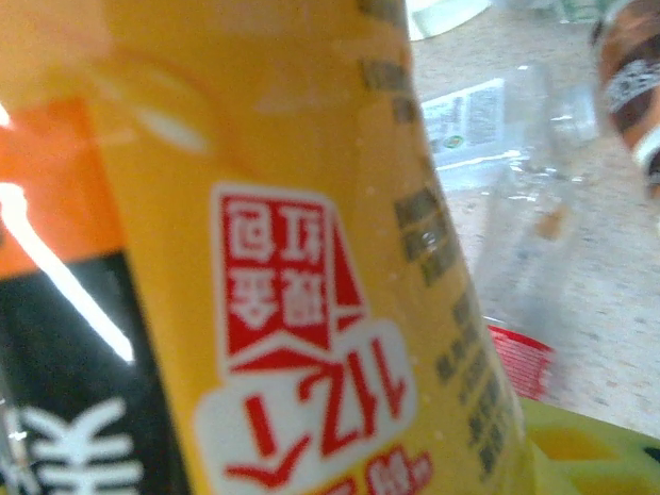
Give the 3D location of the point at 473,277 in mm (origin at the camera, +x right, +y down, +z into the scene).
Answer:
(111, 23, 323)

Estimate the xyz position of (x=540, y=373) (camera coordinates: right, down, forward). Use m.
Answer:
(0.118, 0.071, 0.232)

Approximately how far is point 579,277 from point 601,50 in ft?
0.504

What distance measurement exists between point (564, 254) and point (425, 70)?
0.858 ft

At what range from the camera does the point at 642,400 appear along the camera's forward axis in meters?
0.231

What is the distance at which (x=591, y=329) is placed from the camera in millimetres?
260

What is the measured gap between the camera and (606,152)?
297 mm

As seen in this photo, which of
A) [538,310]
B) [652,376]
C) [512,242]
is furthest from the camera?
[512,242]

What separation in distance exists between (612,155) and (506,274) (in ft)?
0.365

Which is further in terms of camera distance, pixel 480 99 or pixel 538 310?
pixel 480 99

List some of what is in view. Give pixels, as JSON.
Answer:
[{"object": "clear bottle", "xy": [511, 203]}, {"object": "orange-labelled plastic bottle", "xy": [254, 256]}]

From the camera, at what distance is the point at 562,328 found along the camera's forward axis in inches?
10.63

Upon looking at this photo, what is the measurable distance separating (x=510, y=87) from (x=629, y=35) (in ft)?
0.244

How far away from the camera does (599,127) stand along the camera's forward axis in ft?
0.918

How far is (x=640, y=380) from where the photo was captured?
23.5cm

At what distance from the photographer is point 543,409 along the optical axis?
0.243ft

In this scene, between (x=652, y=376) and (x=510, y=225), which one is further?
(x=510, y=225)

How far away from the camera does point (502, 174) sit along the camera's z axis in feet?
0.997
